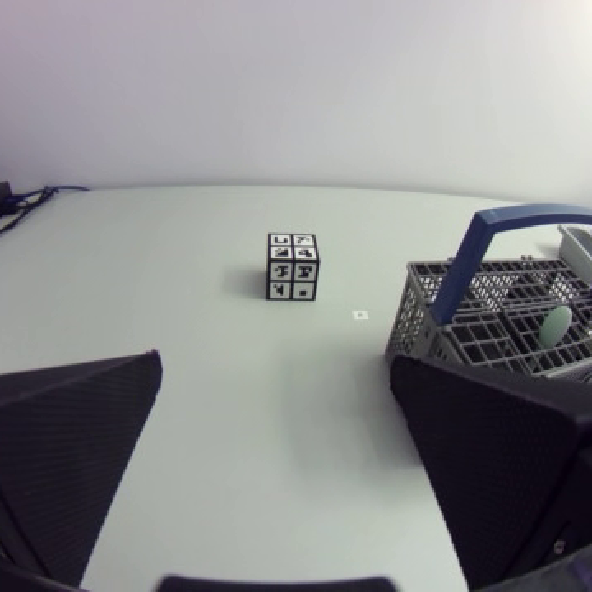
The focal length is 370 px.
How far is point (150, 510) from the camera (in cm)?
24.1
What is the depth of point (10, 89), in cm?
57.2
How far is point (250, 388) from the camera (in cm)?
35.2
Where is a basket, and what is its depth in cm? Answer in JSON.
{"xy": [505, 321], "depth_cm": 26.7}
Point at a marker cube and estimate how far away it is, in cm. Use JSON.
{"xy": [291, 267], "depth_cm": 42.9}
